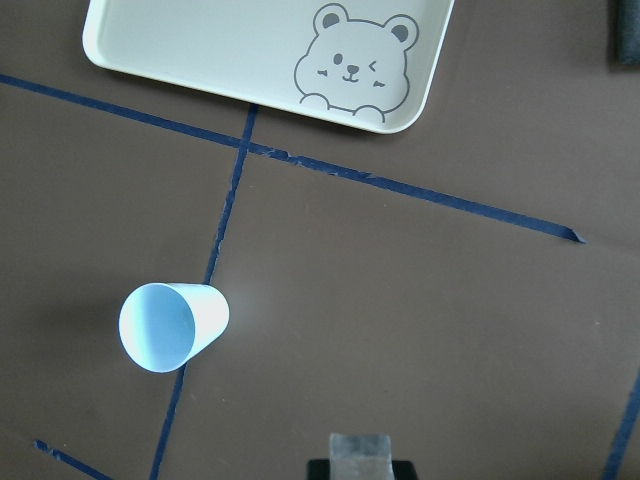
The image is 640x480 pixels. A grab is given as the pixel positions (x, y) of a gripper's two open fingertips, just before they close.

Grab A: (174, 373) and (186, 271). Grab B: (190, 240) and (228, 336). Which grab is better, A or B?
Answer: A

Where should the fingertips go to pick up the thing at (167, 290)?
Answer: [[158, 269], [186, 377]]

